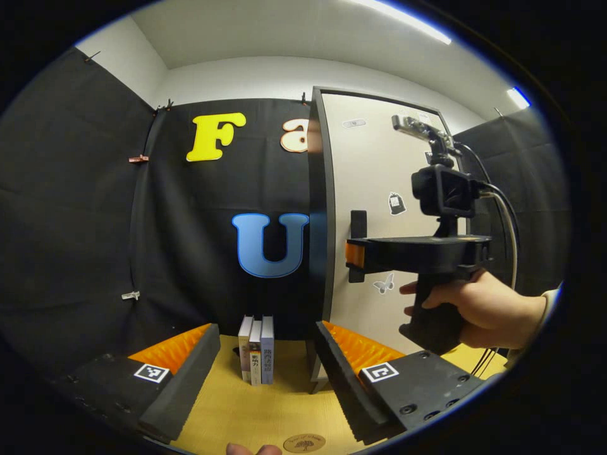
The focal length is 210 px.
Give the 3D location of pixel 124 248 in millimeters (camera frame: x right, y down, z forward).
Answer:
(-763, 102, 627)

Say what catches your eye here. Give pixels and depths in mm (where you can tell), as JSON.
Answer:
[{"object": "handle", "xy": [359, 223], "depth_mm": 371}, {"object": "table", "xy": [274, 411]}, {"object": "coaster", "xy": [304, 443]}]

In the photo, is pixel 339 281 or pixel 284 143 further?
pixel 284 143

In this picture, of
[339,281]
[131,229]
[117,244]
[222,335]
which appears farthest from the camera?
[222,335]

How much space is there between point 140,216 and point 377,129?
0.980m

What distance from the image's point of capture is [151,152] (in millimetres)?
733

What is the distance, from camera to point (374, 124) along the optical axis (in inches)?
15.95

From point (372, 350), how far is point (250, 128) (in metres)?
1.007

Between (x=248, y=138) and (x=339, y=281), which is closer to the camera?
(x=339, y=281)

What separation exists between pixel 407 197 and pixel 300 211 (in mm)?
531

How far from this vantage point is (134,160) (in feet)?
2.121

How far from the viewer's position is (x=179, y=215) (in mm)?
776

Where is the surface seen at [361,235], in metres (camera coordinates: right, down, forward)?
(0.109, 0.016, 0.371)

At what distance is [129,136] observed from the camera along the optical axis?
57.7 centimetres

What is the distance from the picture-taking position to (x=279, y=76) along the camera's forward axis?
2.910 ft

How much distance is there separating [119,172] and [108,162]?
0.092 metres

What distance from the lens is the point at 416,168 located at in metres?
0.401

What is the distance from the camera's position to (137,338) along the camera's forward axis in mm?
588
